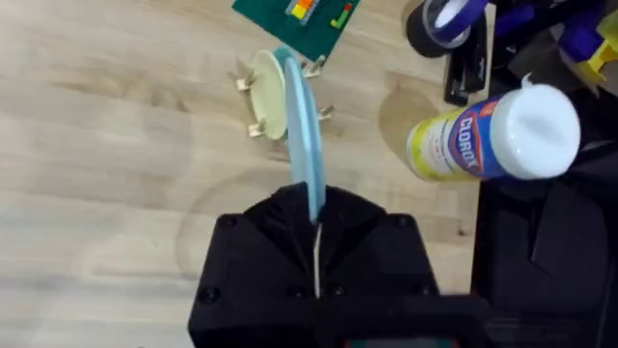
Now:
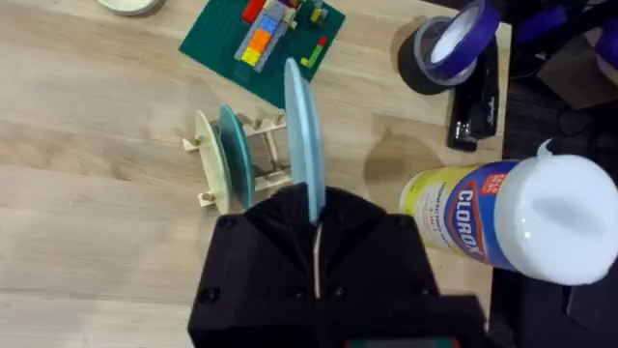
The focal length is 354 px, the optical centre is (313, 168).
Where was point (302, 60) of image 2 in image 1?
[332, 21]
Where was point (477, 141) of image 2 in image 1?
[468, 95]
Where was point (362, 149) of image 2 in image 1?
[377, 99]
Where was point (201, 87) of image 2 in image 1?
[249, 39]
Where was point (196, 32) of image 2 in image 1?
out of view
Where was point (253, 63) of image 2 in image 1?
[301, 16]
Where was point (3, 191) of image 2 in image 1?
[88, 116]
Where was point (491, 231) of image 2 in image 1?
[488, 143]
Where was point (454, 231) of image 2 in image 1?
[456, 152]
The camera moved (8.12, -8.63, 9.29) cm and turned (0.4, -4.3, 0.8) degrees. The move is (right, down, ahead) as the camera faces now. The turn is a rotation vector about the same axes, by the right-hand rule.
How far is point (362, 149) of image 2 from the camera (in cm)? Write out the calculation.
Match in image 1: (377, 99)
Lens distortion: small
With the camera's turn undone = (377, 99) rotated by (-0.4, 4.3, -0.8) degrees = (404, 99)
Disparity in y = 99 - 149 = -50 px
Pixels from centre = 99 - 168 = -69 px
Depth = (focal length * move down - pixels from centre * move ahead) / disparity = (354 * (-8.63) - (-69) * 9.29) / (-50) = (-3055.02 - (-641.01)) / (-50) = -2414.01 / (-50) = 48.3 cm
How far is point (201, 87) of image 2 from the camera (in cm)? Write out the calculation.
Match in image 1: (249, 39)
Lens distortion: small
With the camera's turn undone = (249, 39) rotated by (-0.4, 4.3, -0.8) degrees = (274, 44)
Disparity in x = 274 - 201 = 73 px
Pixels from centre = 274 - 313 = -39 px
Depth = (focal length * move right - pixels from centre * move ahead) / disparity = (354 * 8.12 - (-39) * 9.29) / 73 = (2874.48 - (-362.31)) / 73 = 3236.79 / 73 = 44.3 cm
